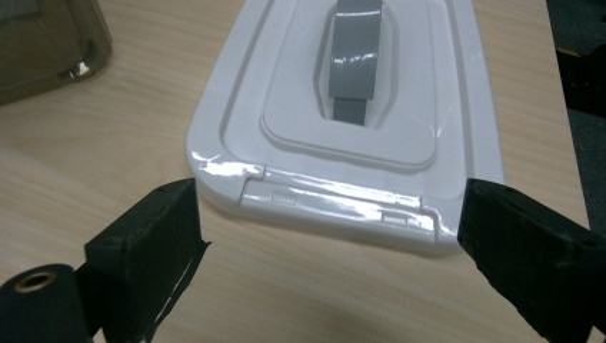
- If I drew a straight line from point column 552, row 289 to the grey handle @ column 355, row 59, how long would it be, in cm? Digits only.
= 13.6
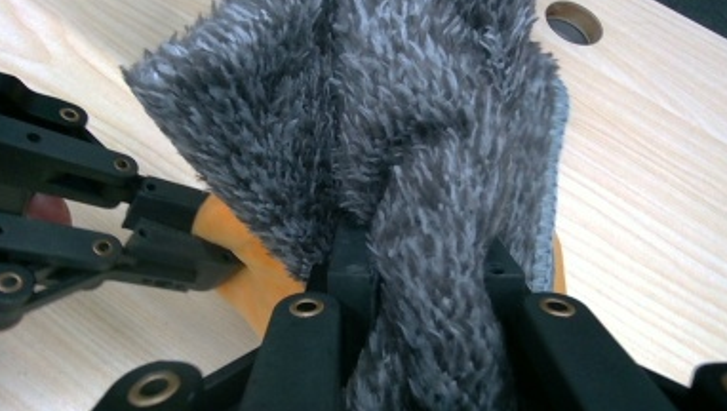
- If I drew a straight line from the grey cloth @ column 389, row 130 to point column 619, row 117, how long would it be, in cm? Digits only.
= 28.6
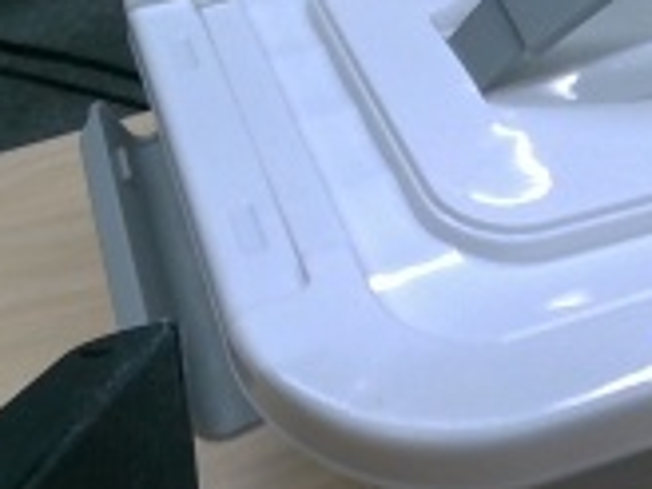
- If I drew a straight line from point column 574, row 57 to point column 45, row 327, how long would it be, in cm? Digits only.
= 21.4
